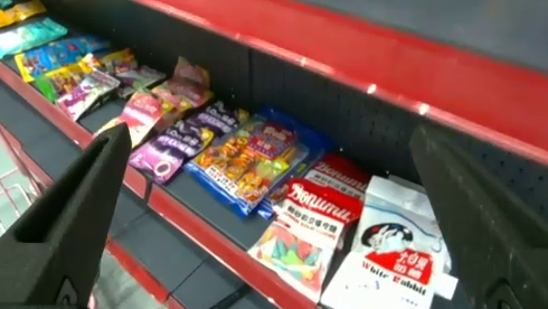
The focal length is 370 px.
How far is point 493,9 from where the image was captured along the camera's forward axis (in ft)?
0.873

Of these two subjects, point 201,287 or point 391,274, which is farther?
point 201,287

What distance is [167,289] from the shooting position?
97.4 cm

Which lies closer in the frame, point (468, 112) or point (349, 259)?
point (468, 112)

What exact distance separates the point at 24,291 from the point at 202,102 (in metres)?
0.812

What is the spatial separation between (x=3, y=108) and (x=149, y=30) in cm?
97.6

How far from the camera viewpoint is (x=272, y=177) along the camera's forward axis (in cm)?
66.7

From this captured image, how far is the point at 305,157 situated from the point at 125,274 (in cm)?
73.5

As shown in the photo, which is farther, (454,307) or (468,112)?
(454,307)

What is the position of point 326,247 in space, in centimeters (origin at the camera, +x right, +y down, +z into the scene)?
(7.9, 14.2, 57.3)

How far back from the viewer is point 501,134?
0.715ft

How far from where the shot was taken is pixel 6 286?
6.5 cm

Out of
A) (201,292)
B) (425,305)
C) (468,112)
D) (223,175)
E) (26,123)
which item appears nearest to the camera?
(468,112)

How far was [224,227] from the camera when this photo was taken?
62.4cm

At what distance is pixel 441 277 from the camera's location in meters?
0.549

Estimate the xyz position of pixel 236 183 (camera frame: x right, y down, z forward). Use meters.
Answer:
(-0.066, 0.051, 0.653)

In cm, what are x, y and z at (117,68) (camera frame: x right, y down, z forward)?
(-41.9, -23.1, 96.4)

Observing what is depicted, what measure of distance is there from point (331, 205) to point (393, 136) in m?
0.175

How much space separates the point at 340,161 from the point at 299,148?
87 millimetres

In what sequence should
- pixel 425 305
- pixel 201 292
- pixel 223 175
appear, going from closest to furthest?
pixel 425 305 → pixel 223 175 → pixel 201 292

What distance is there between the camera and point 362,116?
68.5 cm

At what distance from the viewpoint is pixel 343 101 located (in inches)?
27.18

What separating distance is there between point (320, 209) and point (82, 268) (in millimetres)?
536
